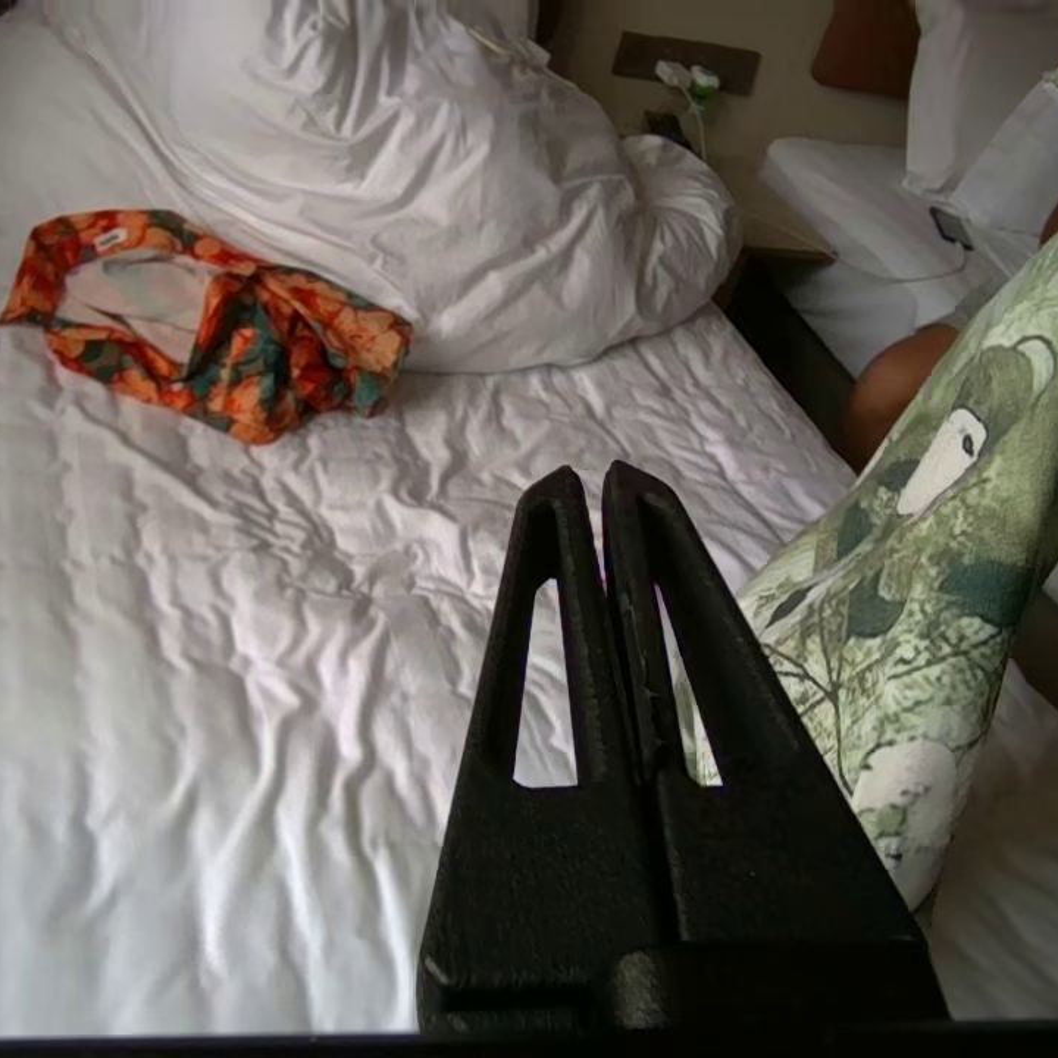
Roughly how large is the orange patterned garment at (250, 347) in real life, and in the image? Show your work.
Physical span ≈ 45.2 cm
Endpoints: (25, 250), (383, 404)
Apparent span = sqrt((383 - 25)^2 + (404 - 250)^2) = 390 px
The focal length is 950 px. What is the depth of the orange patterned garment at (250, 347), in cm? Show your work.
Depth = focal length * physical span / apparent span = 950 * 45.2 / 390 = 110.1 cm
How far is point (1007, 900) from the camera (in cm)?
78.2
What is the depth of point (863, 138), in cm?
229.5
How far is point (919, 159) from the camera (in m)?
1.988
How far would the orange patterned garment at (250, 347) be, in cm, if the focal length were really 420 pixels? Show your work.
Depth = focal length * physical span / apparent span = 420 * 45.2 / 390 = 48.7 cm
